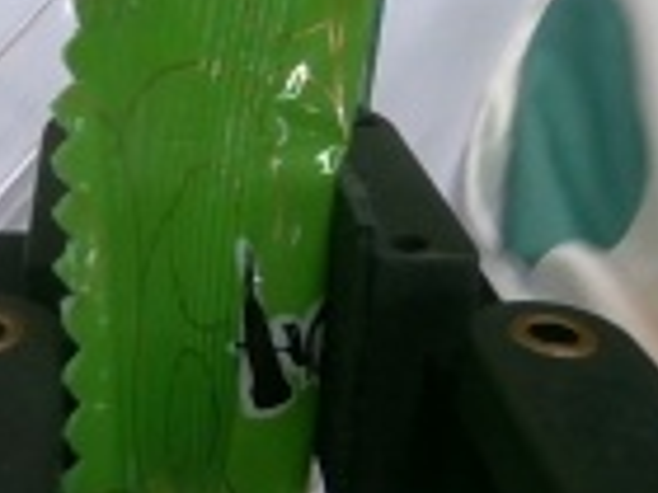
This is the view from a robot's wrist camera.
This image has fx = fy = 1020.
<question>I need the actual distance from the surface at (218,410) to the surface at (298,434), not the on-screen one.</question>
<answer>about 0.010 m</answer>
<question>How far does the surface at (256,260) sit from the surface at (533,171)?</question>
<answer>about 0.251 m</answer>
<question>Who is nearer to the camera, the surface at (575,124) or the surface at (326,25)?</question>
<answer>the surface at (326,25)</answer>
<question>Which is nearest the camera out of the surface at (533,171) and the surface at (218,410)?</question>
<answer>the surface at (218,410)</answer>
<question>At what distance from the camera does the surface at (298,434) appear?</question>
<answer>about 0.097 m</answer>
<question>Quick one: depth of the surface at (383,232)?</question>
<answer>about 0.086 m</answer>
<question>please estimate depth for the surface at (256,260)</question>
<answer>about 0.090 m</answer>
